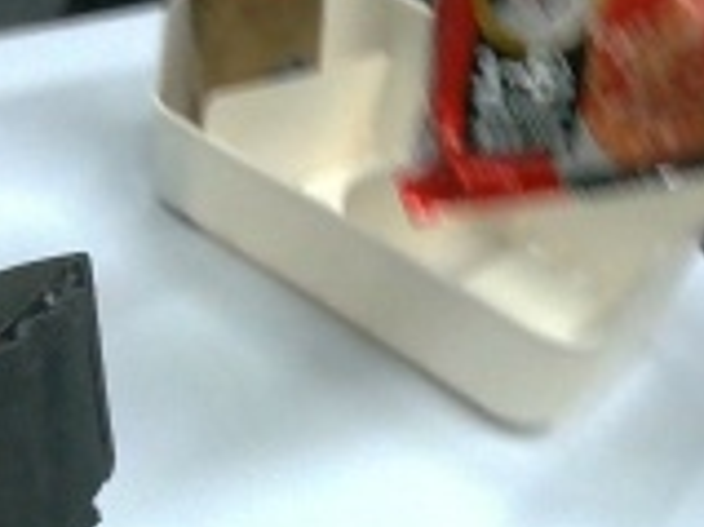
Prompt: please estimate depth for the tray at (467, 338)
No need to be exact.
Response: Somewhere near 356mm.

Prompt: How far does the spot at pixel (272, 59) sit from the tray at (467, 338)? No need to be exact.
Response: Looks like 161mm.

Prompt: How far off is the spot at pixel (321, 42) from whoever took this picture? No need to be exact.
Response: That's 457mm.

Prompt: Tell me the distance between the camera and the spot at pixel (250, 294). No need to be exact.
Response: It's roughly 404mm from the lens.

